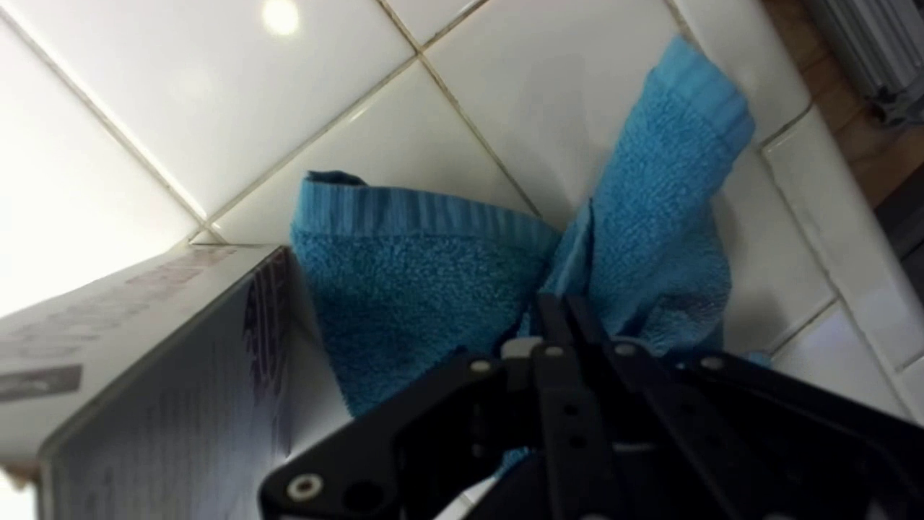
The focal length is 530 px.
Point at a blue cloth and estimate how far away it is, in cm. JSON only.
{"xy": [428, 264], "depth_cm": 17.5}
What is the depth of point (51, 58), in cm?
19.5
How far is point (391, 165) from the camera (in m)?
0.223
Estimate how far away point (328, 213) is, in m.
0.165
